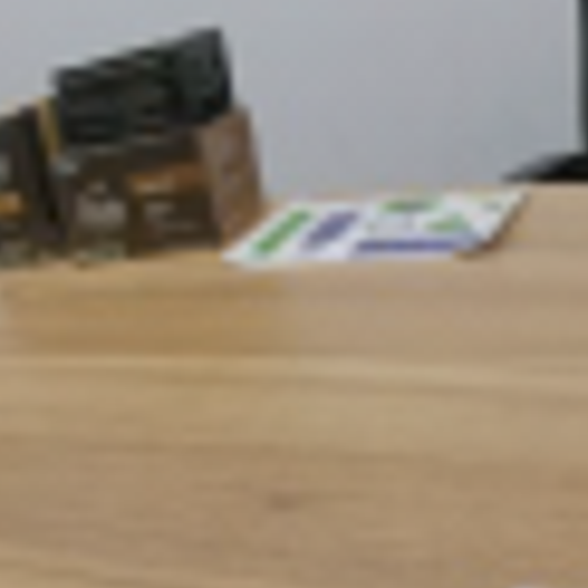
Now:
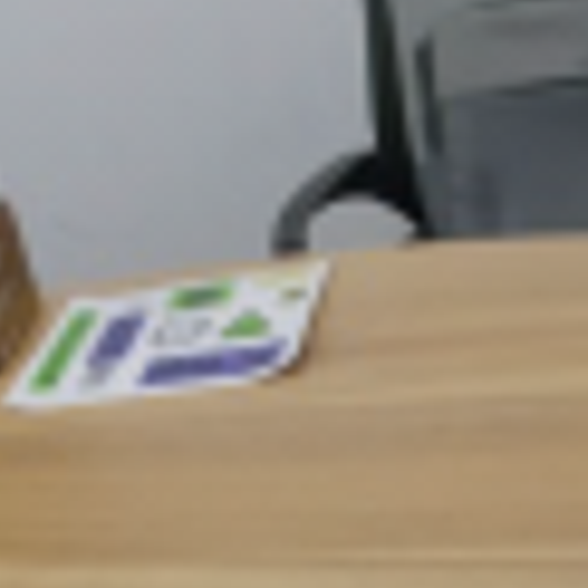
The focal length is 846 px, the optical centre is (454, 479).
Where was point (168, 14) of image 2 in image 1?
[395, 17]
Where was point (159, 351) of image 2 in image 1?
[369, 235]
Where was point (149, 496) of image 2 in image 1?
[346, 320]
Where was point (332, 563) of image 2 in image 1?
[500, 365]
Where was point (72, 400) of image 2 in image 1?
[285, 261]
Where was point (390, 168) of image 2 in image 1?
out of view
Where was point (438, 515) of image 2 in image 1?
out of view
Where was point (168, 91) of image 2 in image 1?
[390, 90]
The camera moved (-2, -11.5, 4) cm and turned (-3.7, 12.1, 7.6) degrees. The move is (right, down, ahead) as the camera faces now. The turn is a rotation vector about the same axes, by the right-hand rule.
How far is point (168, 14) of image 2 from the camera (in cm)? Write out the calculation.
Match in image 1: (395, 17)
Lens distortion: too large to triangulate
Depth ≈ 144.6 cm
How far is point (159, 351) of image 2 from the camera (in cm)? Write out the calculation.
Match in image 1: (369, 235)
Lens distortion: too large to triangulate
Depth ≈ 51.4 cm
